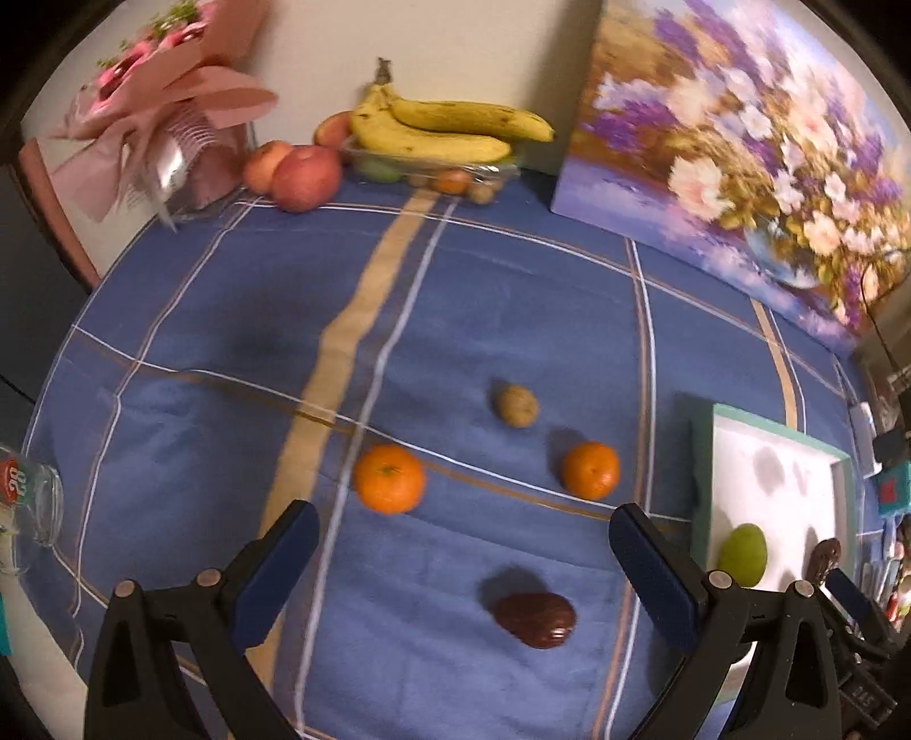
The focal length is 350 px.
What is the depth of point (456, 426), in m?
0.22
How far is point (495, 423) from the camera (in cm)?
22.5
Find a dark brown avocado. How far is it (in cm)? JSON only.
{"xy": [534, 619], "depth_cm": 15.5}
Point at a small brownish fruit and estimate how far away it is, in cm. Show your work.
Location: (516, 406)
Opposite edges: (501, 391), (533, 422)
Apparent span = sqrt((533 - 501)^2 + (422 - 391)^2) = 45 px
Actual span ≈ 2.8 cm
Depth = focal length * actual span / apparent span = 350 * 2.8 / 45 = 21.8 cm
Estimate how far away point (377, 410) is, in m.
0.22
